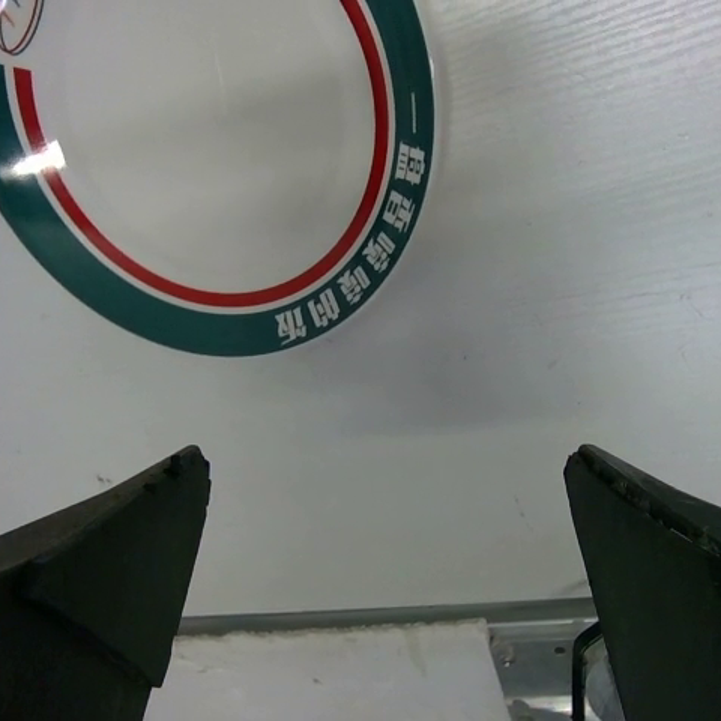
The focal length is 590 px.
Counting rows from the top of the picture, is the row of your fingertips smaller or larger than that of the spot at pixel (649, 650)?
smaller
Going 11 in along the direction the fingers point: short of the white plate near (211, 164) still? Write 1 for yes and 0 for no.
0
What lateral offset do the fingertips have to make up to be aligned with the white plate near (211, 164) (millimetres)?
left 74 mm
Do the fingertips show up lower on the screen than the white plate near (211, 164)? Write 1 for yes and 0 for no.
1
